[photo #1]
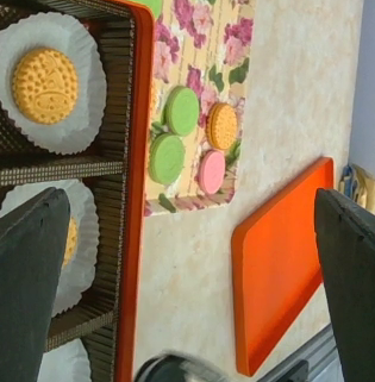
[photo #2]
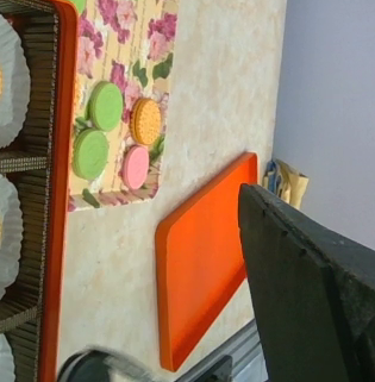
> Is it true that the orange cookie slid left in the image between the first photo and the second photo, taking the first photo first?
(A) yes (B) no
A
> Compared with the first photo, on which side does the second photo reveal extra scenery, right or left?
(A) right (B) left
A
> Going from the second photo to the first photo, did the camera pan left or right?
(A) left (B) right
A
